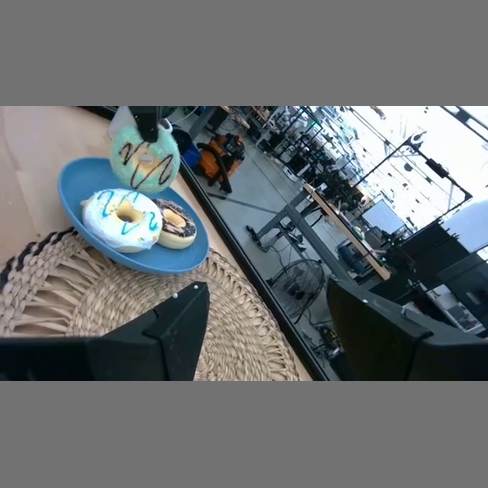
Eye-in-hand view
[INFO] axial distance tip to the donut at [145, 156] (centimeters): 22
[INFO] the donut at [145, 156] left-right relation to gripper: left
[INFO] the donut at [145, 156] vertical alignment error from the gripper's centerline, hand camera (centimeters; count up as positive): 5
